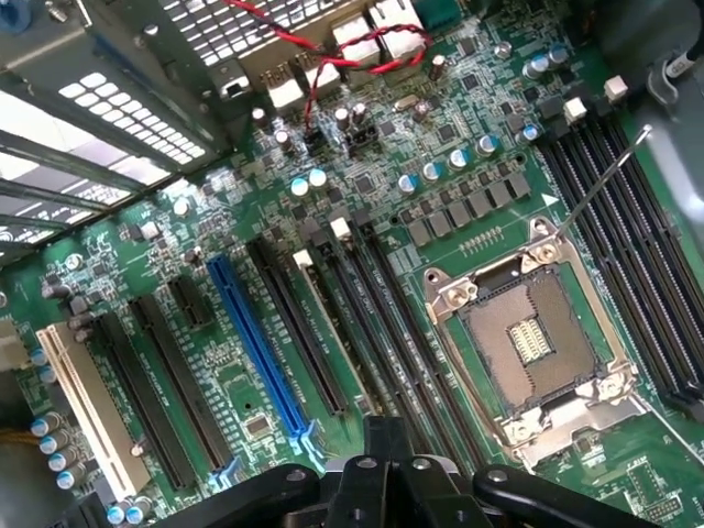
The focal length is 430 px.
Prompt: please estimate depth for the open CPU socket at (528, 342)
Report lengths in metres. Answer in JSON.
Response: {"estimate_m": 0.206}

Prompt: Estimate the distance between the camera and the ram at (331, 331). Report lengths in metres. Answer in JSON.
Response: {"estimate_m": 0.207}

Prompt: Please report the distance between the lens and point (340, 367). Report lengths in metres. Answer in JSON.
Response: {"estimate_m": 0.207}

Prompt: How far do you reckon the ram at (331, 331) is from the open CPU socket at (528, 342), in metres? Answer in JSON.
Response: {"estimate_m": 0.094}

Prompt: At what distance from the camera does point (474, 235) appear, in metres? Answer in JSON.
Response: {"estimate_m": 0.206}

